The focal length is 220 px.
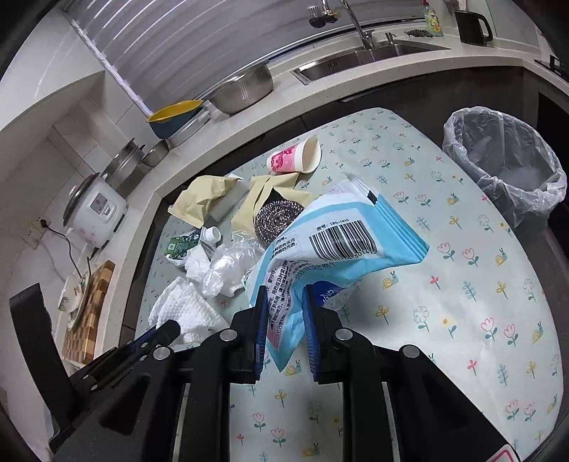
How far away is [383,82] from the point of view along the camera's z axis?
1.386ft

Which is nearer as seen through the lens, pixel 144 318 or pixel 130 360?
pixel 130 360

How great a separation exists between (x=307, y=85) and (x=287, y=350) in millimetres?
648

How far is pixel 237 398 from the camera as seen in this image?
0.209 meters

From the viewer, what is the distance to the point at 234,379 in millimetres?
64

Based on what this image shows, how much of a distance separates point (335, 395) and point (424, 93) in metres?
0.731

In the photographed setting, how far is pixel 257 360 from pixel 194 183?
1.267 feet

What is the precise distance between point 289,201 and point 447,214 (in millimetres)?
209

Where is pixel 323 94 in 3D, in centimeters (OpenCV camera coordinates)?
(9.2, -35.9, 45.6)

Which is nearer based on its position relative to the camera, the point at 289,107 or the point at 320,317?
the point at 320,317

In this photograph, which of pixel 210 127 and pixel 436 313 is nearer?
pixel 436 313

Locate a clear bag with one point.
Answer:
(505, 167)

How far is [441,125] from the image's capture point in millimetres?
517

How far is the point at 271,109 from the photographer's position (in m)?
0.507

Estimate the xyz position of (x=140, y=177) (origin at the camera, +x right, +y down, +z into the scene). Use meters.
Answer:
(-0.739, -0.315, 0.915)

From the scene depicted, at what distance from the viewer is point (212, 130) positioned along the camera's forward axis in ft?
2.227

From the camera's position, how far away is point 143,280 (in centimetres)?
47.4

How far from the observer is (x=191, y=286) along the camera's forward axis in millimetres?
212
